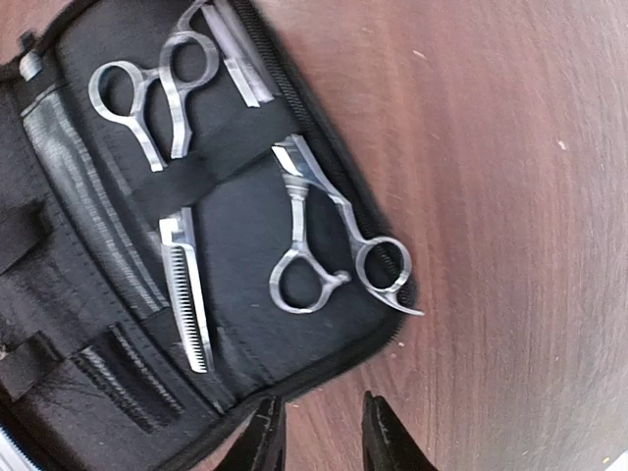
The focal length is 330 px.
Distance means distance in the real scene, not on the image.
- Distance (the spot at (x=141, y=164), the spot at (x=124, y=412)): 0.114 meters
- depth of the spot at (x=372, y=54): 0.141 meters
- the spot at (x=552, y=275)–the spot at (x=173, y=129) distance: 0.235 meters
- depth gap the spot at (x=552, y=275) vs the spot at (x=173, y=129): 0.058 meters
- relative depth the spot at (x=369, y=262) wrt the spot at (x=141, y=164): 0.022 meters
